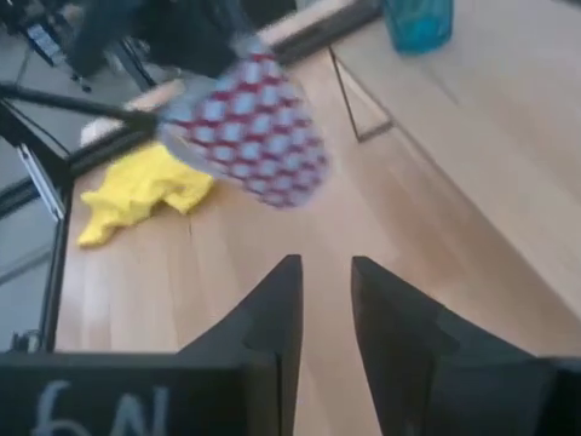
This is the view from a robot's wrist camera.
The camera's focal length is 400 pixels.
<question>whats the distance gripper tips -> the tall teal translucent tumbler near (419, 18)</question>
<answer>About 37.1 centimetres.</answer>
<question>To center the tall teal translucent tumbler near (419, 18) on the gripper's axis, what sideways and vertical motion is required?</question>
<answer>12.1 centimetres to the right; 10.2 centimetres up.</answer>
